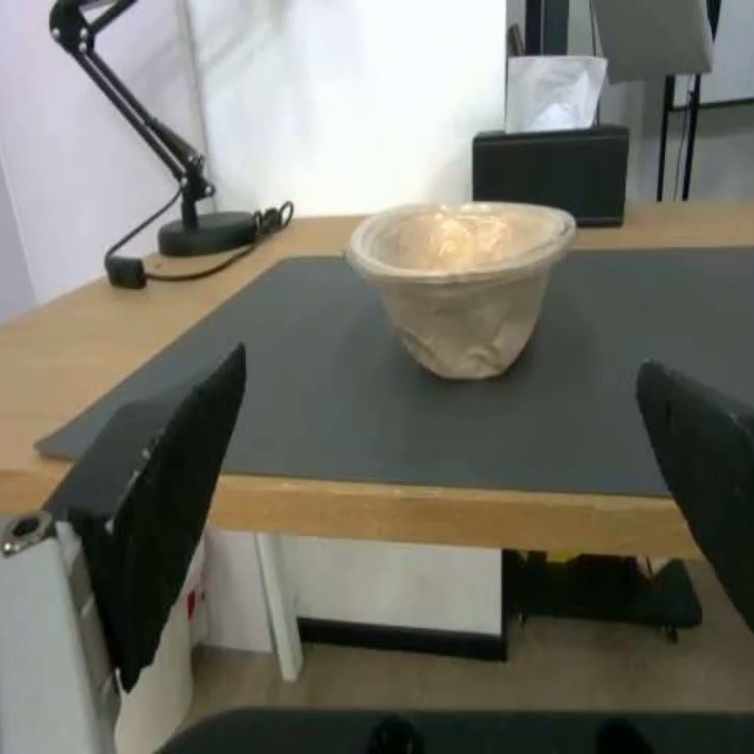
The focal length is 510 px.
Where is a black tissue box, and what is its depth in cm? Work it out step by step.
Pixel: (574, 171)
Opposite edges: (472, 176), (626, 176)
Span in pixels = 626 - 472 = 154 px
Actual span ≈ 19.5 cm
Depth = focal length × actual span / span in pixels = 510 × 19.5 / 154 = 64.6 cm
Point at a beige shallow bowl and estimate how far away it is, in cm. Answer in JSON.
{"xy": [459, 273], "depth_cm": 26.2}
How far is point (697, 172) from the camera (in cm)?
268.5
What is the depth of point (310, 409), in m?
0.33
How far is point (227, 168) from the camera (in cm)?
91.3
